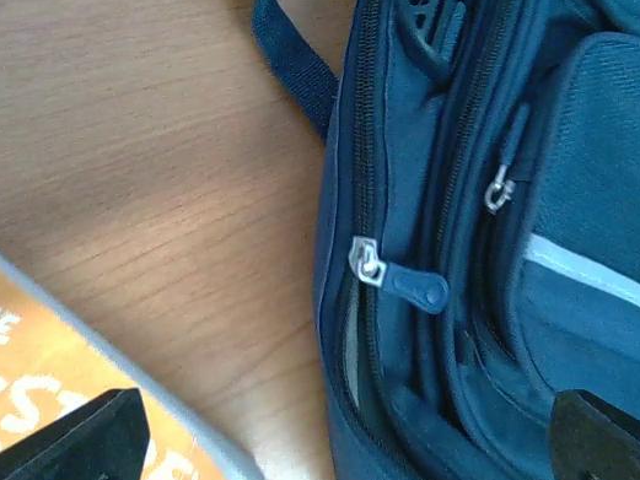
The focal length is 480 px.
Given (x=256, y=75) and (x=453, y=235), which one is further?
(x=256, y=75)

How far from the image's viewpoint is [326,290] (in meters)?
0.156

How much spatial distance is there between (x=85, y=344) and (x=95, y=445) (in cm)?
7.3

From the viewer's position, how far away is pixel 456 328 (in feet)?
0.536

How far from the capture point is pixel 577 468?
0.080 metres

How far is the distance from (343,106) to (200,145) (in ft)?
0.208

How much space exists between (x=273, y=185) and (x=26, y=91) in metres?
0.089

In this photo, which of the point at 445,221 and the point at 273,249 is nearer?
the point at 445,221

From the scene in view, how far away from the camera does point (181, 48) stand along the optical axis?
18.4cm

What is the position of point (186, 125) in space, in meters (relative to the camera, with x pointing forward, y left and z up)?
(0.183, 0.050, 0.043)

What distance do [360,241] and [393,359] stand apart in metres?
0.043

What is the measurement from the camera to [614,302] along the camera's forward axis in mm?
169

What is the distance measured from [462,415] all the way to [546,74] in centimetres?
12.3

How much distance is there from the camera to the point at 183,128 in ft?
0.598

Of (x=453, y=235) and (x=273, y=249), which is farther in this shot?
(x=273, y=249)

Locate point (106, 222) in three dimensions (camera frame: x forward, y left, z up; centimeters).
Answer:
(17.1, 7.4, 0.6)

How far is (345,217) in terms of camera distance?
0.497 feet

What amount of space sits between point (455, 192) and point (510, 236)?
2.5cm

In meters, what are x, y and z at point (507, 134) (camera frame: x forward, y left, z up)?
(0.159, -0.063, 0.036)

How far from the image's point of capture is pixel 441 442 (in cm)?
15.7

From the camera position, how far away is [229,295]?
0.602 feet
